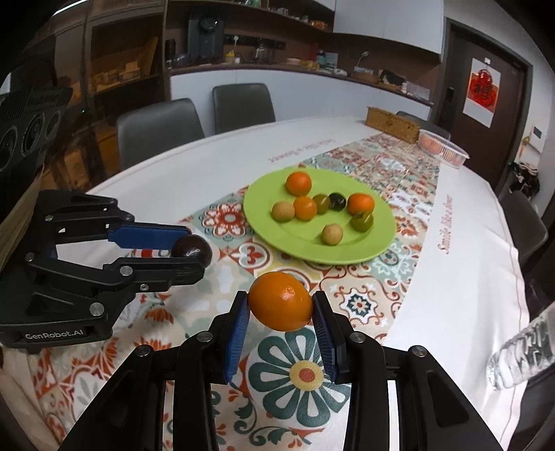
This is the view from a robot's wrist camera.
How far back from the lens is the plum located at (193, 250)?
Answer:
12.2cm
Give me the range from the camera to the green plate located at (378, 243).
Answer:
24.4cm
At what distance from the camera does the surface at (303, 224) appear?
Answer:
28.1cm
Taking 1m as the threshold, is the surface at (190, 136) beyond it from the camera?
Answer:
Nope
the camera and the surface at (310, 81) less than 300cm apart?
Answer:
Yep
